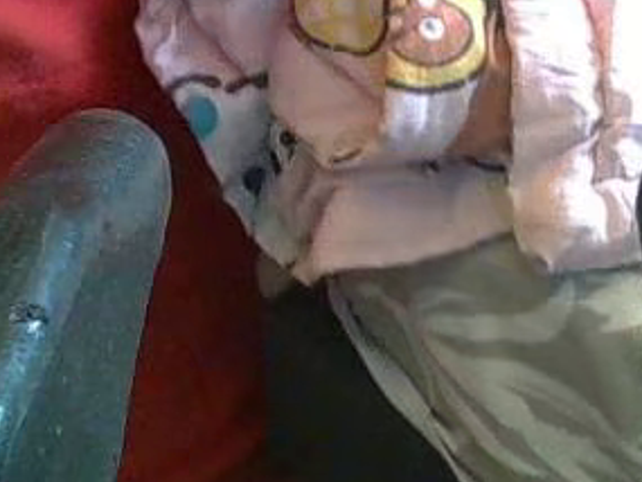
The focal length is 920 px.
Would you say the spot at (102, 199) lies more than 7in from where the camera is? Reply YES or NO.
NO
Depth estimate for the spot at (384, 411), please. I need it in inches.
26.0in
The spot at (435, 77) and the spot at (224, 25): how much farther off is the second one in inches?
3.7in
